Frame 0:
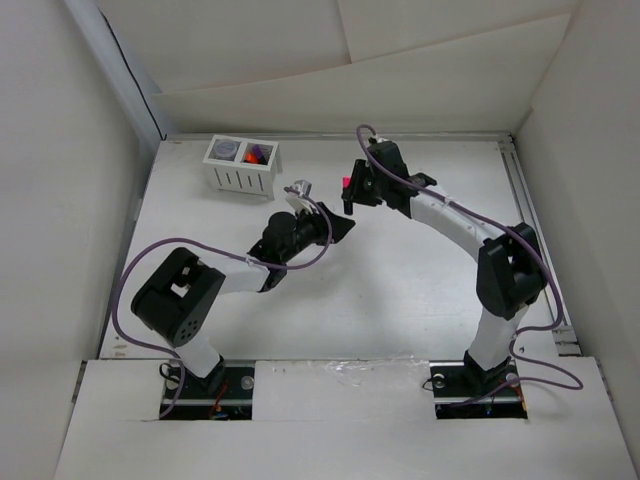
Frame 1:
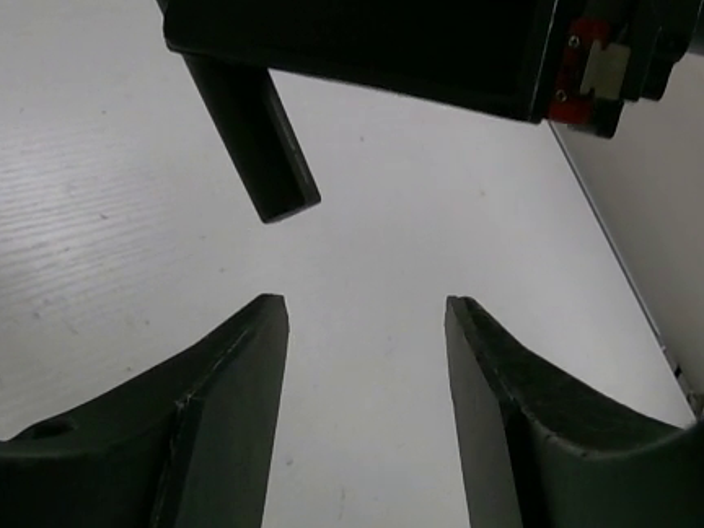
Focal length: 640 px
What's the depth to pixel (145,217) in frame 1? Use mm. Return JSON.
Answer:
{"estimate_mm": 280}
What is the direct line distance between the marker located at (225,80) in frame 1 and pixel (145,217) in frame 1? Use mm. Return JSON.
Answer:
{"estimate_mm": 154}
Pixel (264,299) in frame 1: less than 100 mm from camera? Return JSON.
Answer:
{"estimate": false}
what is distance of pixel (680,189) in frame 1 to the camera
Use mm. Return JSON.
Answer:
{"estimate_mm": 624}
